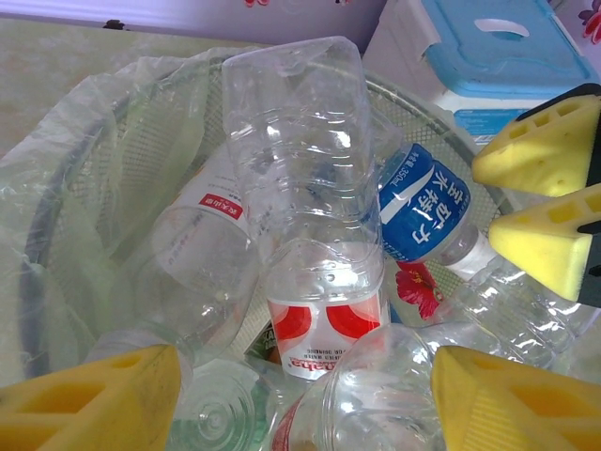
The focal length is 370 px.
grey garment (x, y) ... Not in the image.
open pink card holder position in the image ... Can't see any open pink card holder.
depth reading for the point at (438, 214) (centimeters) ... 20
blue-label bottle pixel ... (422, 209)
